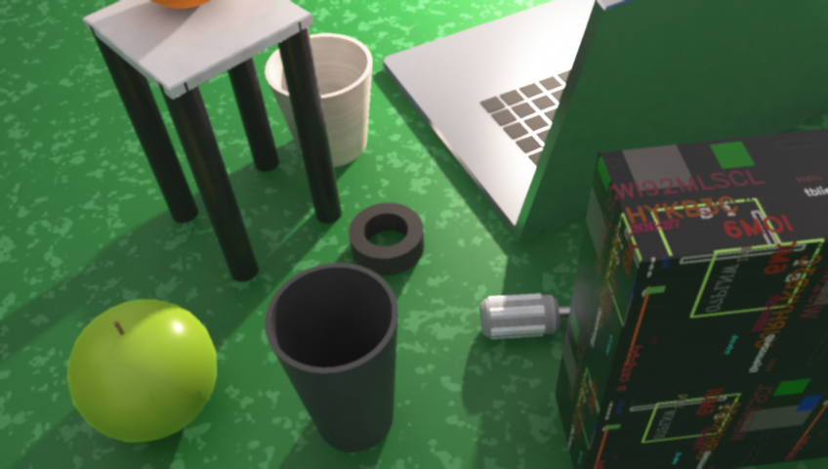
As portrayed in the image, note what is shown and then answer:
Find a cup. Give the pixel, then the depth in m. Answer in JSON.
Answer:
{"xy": [338, 334], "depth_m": 0.440}

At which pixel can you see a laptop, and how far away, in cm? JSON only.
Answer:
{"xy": [608, 90], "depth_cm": 41.3}

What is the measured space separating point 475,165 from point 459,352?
0.536ft

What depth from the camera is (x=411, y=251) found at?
1.723 ft

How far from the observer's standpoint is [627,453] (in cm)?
39.8

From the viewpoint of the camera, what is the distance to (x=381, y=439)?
1.472ft

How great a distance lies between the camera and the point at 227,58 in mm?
420

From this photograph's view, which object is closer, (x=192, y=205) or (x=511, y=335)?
(x=511, y=335)

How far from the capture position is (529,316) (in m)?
0.476

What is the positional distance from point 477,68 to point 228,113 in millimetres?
224

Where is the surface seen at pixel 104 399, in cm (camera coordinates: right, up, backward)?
(-16.7, -8.9, -40.7)

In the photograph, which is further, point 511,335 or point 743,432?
point 511,335

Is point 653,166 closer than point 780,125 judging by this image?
Yes

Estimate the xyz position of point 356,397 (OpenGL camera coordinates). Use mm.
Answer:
(-29, -84, -387)

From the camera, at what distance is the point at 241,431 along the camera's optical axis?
1.508 ft

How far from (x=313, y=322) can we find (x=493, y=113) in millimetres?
278

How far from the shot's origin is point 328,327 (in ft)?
1.423

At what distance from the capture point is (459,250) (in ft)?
1.790

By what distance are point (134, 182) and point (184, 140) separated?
0.198 meters
